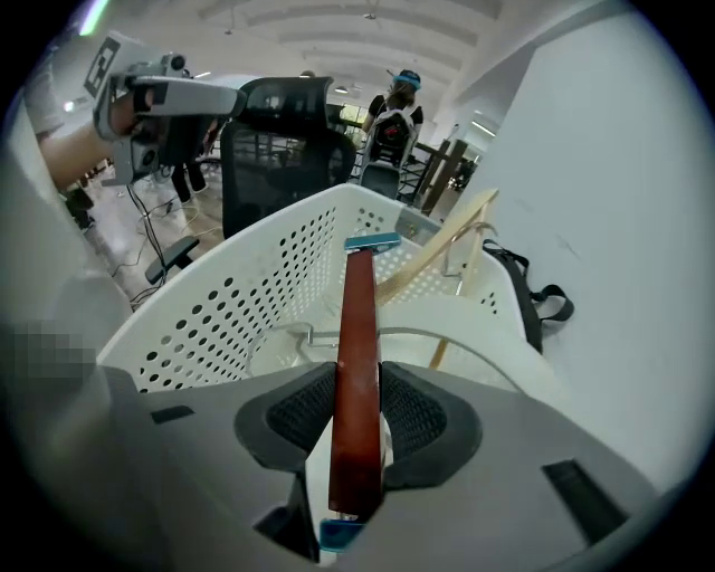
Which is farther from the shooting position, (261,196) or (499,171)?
(499,171)

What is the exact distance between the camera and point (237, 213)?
21.66 inches

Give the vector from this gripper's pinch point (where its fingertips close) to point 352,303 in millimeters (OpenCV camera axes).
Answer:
(2, -36, 22)

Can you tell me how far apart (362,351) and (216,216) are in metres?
2.22

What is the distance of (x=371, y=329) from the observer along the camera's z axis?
11.6 centimetres

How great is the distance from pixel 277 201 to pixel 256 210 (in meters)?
0.10

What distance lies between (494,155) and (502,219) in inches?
21.18

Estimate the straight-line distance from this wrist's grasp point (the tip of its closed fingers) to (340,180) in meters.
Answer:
0.48

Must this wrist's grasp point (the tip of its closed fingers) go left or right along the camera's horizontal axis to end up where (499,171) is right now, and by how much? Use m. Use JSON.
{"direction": "right", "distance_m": 0.756}

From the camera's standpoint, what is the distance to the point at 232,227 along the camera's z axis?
585mm

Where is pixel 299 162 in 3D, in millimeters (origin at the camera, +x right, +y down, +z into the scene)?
(-176, -354, 433)

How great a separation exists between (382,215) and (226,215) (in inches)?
26.55

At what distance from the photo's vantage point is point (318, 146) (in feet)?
1.31

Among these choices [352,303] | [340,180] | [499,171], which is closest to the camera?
[352,303]

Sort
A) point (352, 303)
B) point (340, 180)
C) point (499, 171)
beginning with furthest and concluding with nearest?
point (499, 171)
point (340, 180)
point (352, 303)

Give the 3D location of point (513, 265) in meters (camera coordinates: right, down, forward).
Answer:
(0.460, -0.047, 0.404)

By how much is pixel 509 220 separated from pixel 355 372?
32.25 inches

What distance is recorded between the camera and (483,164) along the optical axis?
0.85m

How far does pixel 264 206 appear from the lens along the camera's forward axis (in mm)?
524

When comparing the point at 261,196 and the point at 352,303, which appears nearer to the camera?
the point at 352,303

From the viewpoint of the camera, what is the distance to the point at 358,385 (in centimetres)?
9.8

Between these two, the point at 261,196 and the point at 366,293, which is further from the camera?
the point at 261,196

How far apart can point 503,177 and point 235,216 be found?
4.083ft

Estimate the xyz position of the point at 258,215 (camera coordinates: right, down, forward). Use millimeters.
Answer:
(-365, -240, 545)

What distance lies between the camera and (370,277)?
0.454 ft

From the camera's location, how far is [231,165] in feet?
1.48
